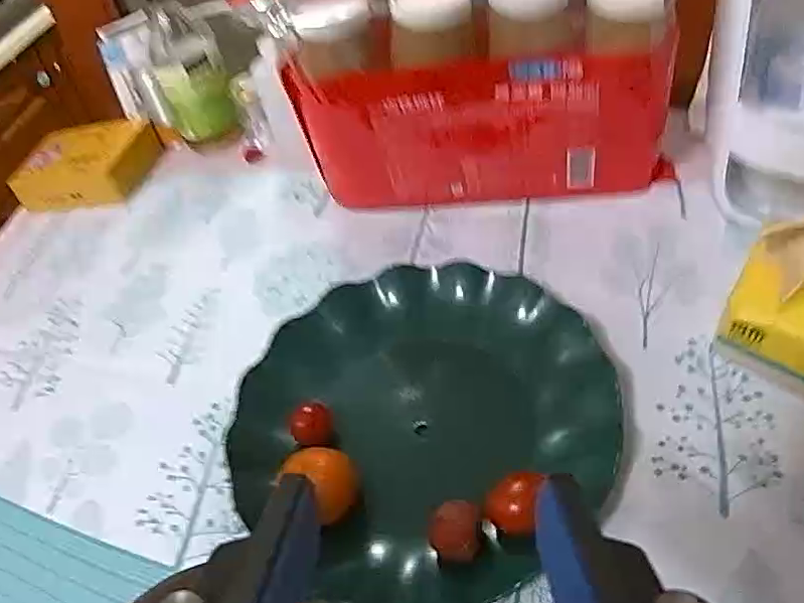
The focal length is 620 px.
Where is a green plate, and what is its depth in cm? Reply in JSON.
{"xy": [454, 379], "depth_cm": 39.4}
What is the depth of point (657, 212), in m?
0.471
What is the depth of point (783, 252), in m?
0.329
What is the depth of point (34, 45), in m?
1.293
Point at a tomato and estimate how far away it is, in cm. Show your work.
Location: (510, 505)
Edge pixels: (506, 534), (518, 472)
Size in the image = sqrt((518 - 506)^2 + (534 - 472)^2) = 63 px
True size: about 3.3 cm
Distance from the camera = focal length * true size / size in the image = 620 * 3.3 / 63 = 32.5 cm
